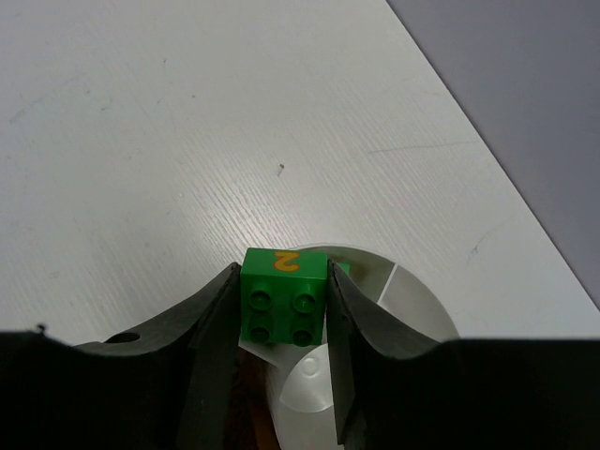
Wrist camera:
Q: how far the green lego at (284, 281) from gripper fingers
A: 2.1 centimeters away.
